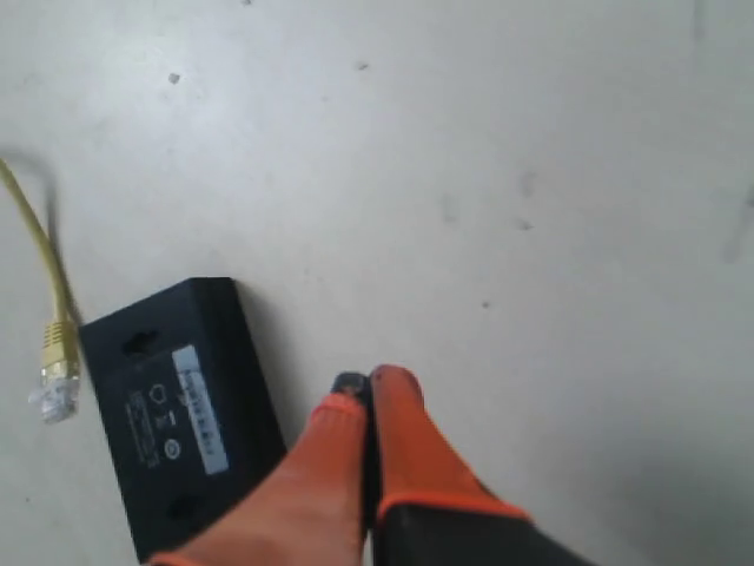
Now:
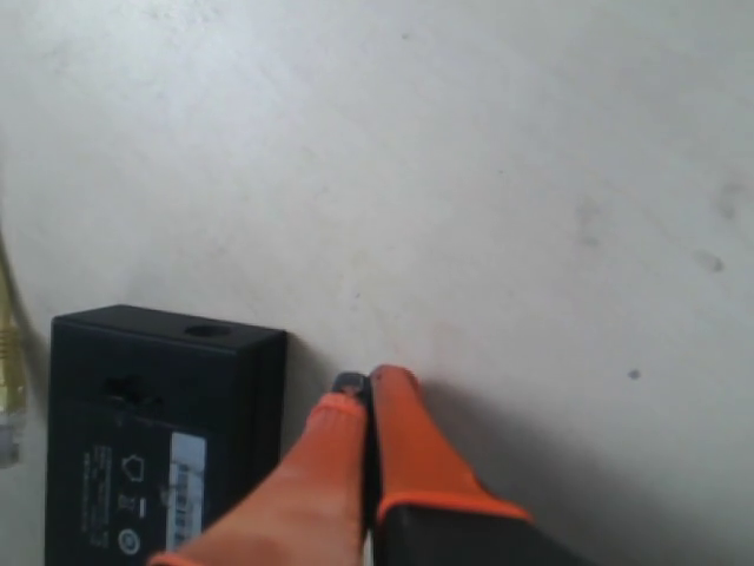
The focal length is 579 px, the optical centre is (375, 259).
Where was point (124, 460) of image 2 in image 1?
[150, 392]
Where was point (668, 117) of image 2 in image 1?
[486, 135]
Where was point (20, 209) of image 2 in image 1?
[74, 237]
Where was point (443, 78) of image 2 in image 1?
[351, 122]
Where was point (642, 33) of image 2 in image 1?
[466, 85]
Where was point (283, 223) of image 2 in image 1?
[254, 227]
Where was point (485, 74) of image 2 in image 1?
[377, 118]
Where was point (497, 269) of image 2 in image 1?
[393, 243]
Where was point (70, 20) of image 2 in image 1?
[108, 104]
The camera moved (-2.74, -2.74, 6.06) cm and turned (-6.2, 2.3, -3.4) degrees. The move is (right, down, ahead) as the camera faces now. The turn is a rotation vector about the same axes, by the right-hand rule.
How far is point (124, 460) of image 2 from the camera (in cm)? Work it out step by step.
Same point in image 1: (150, 392)
Lens distortion: small
Corrected for the turn = (150, 392) rotated by (6.2, -2.3, 3.4) degrees = (121, 315)
Disparity in y = 315 - 460 = -145 px
Pixels from centre = 315 - 259 = 56 px
Depth = (focal length × move down - pixels from centre × move ahead) / disparity = (579 × (-2.74) - 56 × 6.06) / (-145) = (-1586.46 - 339.36) / (-145) = -1925.82 / (-145) = 13.3 cm
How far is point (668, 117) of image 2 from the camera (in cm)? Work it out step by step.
Same point in image 1: (486, 135)
Lens distortion: small
Corrected for the turn = (486, 135) rotated by (6.2, -2.3, 3.4) degrees = (474, 75)
Disparity in x = 474 - 668 = -194 px
Pixels from centre = 474 - 375 = 99 px
Depth = (focal length × move right - pixels from centre × move ahead) / disparity = (579 × (-2.74) - 99 × 6.06) / (-194) = (-1586.46 - 599.94) / (-194) = -2186.4 / (-194) = 11.3 cm
